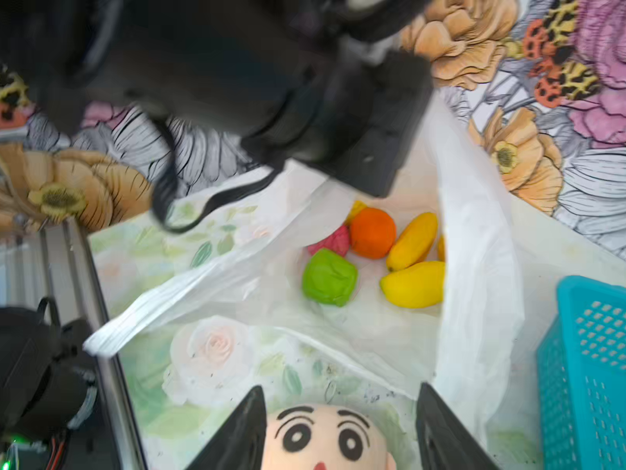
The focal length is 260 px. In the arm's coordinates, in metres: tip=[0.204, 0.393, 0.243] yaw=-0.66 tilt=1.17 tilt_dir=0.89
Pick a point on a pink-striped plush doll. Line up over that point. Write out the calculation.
Pink-striped plush doll: pixel (322, 440)
Going straight down, the gripper lands at: (330, 448)
Offset right in the image ≈ -0.006 m
Offset up in the image ≈ 0.005 m
Image right, in the arm's axes = (cos(yaw), sin(yaw)) = (cos(-0.66), sin(-0.66)) = (0.790, -0.613)
Image up, in the arm's axes = (-sin(yaw), cos(yaw)) = (0.613, 0.790)
Move = offset right × image right + offset up × image up = -0.006 × (0.790, -0.613) + 0.005 × (0.613, 0.790) = (-0.002, 0.008) m
Goal = tip + move = (0.204, 0.393) + (-0.002, 0.008) = (0.202, 0.401) m
Length of the move = √((-0.002)² + 0.008²) = 0.008 m
Lined up already (within 0.02 m)? 0.008 < 0.02, so yes
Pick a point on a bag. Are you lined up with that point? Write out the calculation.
Bag: pixel (477, 264)
Going straight down, the gripper lands at: (330, 448)
Offset right in the image ≈ 0.102 m
Offset up in the image ≈ 0.090 m
Image right, in the arm's axes = (cos(yaw), sin(yaw)) = (cos(-0.66), sin(-0.66)) = (0.790, -0.613)
Image up, in the arm's axes = (-sin(yaw), cos(yaw)) = (0.613, 0.790)
Move = offset right × image right + offset up × image up = 0.102 × (0.790, -0.613) + 0.090 × (0.613, 0.790) = (0.136, 0.009) m
Goal = tip + move = (0.204, 0.393) + (0.136, 0.009) = (0.340, 0.402) m
Length of the move = √(0.136² + 0.009²) = 0.136 m
Lined up (within 0.02 m)? 0.136 ≥ 0.02, so no
